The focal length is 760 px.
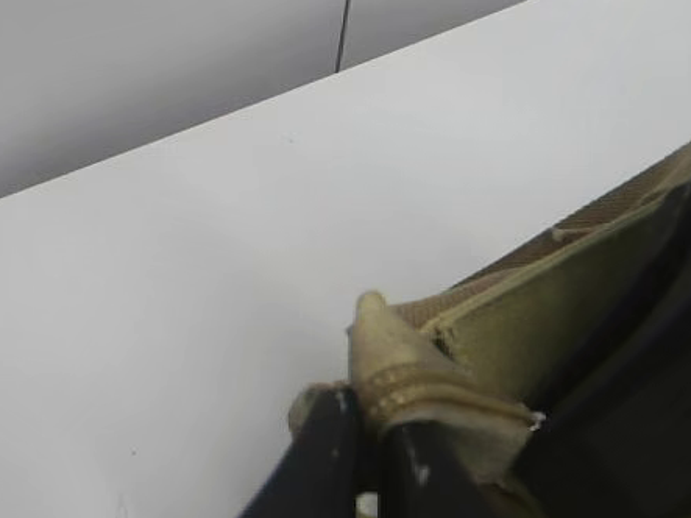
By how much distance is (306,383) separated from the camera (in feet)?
1.345

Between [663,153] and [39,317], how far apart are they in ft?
1.504

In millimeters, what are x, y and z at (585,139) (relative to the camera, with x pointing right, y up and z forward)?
(185, 92, 590)

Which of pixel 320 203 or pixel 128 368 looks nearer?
pixel 128 368

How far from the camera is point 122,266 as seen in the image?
1.471 feet

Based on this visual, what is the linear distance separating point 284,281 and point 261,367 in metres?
0.062

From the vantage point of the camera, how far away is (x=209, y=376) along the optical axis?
0.405 metres

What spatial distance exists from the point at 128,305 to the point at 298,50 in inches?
10.83

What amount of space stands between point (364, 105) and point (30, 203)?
24.9 cm

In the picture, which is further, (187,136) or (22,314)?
(187,136)

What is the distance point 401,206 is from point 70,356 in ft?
0.748

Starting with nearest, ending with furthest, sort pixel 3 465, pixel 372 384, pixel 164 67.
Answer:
pixel 372 384, pixel 3 465, pixel 164 67

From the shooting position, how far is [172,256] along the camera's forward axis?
458 mm

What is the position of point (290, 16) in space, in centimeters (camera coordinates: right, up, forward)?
(-4.1, 18.4, 58.0)

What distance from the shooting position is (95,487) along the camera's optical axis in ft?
1.174

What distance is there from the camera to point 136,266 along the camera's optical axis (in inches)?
17.71

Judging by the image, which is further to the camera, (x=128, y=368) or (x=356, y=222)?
(x=356, y=222)

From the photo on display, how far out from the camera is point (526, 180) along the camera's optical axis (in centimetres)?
54.8

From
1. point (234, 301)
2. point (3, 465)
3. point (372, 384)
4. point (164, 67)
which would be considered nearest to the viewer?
point (372, 384)

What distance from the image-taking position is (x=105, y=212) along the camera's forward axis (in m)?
0.476

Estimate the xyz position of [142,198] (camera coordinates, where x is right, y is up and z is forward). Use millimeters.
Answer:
(-129, 38, 488)

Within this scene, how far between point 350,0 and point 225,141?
0.558 feet

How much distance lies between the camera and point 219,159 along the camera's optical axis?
521 mm
